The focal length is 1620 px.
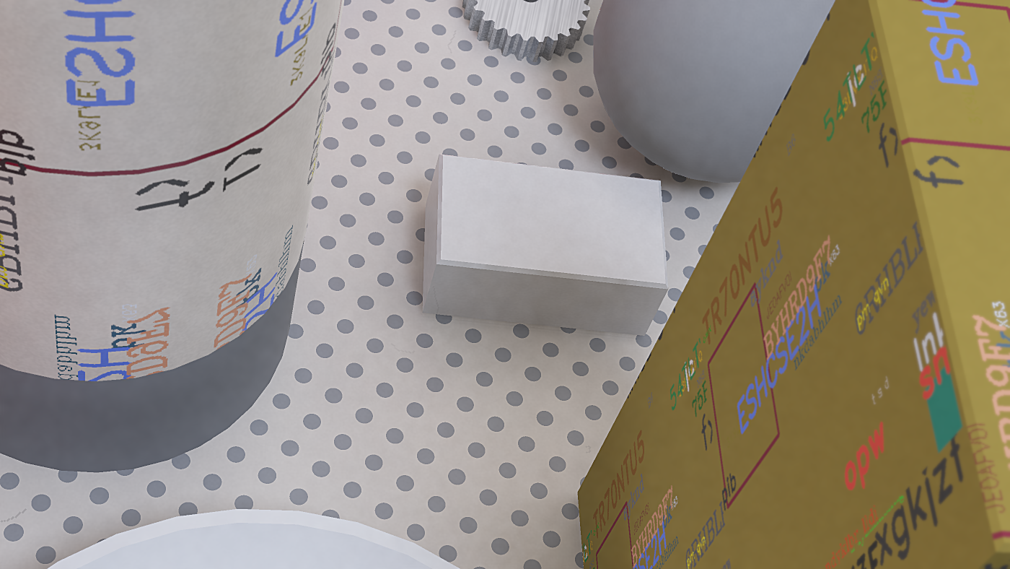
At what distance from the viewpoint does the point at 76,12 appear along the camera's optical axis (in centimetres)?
23.2

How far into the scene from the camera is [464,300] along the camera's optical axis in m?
0.385

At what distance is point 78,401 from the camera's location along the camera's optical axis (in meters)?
0.325

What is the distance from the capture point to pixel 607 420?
1.260 ft

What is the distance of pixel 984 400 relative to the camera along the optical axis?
0.191 meters

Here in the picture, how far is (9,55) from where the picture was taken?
0.787 feet

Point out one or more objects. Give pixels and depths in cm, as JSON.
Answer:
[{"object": "block", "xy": [543, 246], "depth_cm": 38.0}]

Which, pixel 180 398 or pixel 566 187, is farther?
pixel 566 187

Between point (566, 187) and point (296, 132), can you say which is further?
point (566, 187)

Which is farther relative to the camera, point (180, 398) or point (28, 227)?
point (180, 398)

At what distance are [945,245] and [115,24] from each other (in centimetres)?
12.1

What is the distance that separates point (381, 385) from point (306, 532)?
0.194 ft

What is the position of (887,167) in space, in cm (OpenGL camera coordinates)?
(5.1, 1.5, -21.6)

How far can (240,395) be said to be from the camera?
35.6 centimetres

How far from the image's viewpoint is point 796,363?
24.3 cm

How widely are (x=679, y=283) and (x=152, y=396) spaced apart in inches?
5.63

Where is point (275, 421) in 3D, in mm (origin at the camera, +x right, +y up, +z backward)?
(-52, -31, -367)

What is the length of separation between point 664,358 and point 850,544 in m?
0.095
